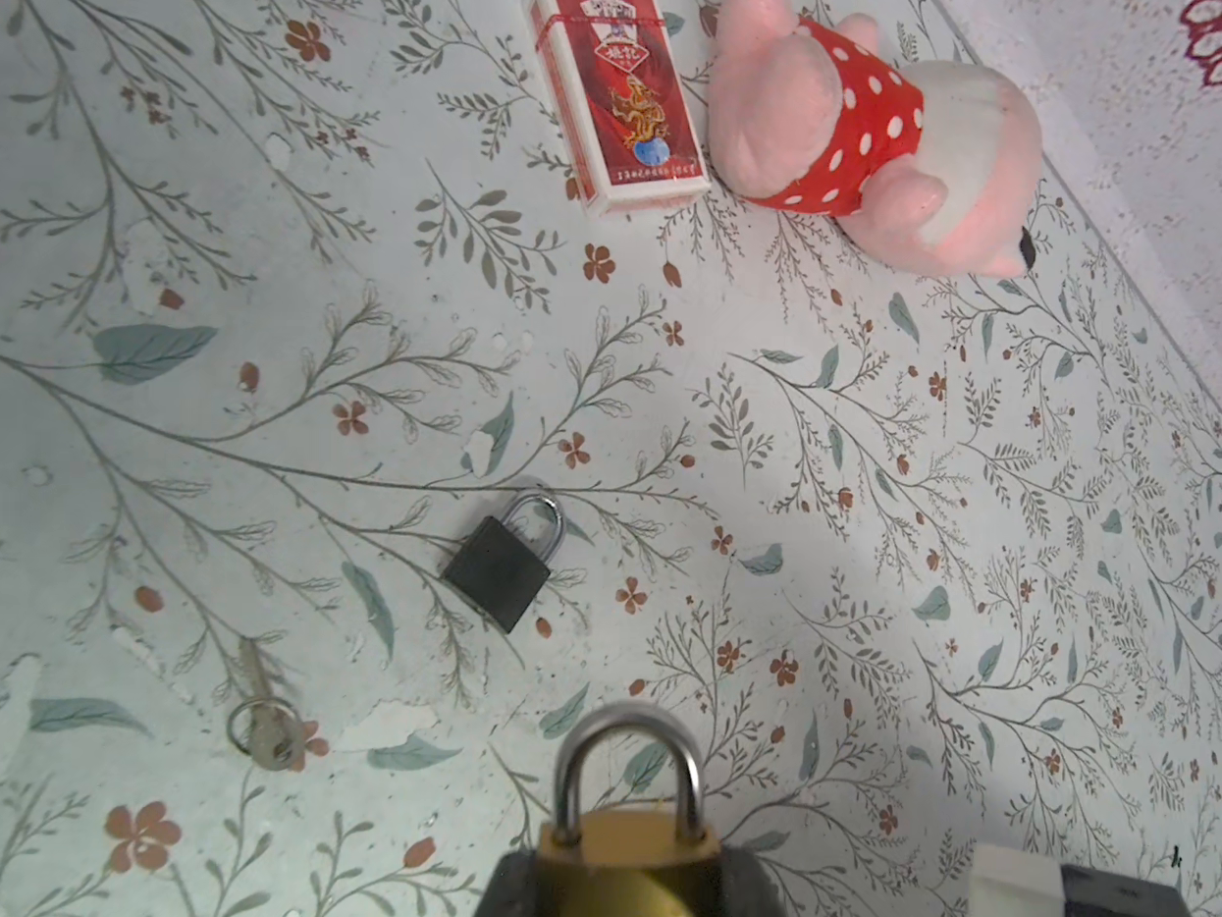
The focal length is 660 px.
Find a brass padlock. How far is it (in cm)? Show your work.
Location: (626, 866)
Edges: (537, 860), (718, 869)
Size in the image = √((718 − 537)² + (869 − 860)²) = 181 px
Real size ≈ 2.3 cm
Depth = focal length × real size / size in the image = 660 × 2.3 / 181 = 8.4 cm
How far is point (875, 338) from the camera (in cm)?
37.9
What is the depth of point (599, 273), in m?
0.289
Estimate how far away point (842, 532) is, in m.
0.351
